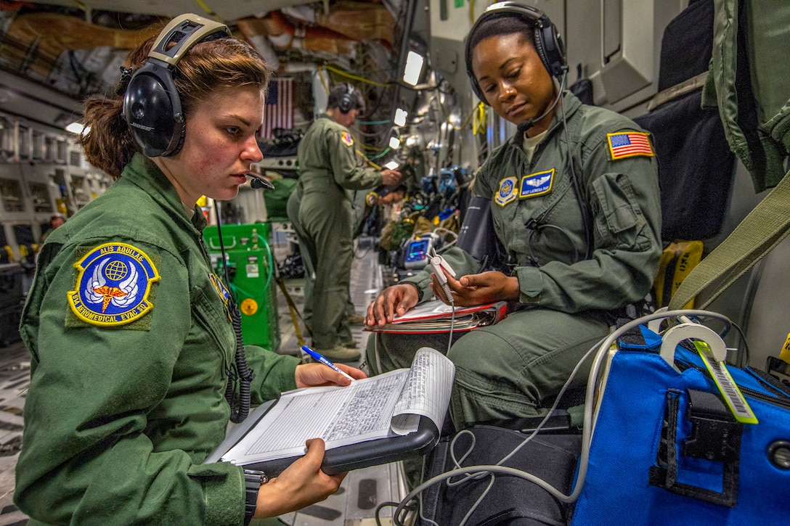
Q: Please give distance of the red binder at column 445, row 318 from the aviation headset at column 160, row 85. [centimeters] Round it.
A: 66 centimeters
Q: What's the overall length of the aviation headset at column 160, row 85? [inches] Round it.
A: 8 inches
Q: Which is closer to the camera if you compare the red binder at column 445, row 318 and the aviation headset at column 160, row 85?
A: The aviation headset
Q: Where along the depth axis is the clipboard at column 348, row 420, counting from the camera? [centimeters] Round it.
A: 67 centimeters
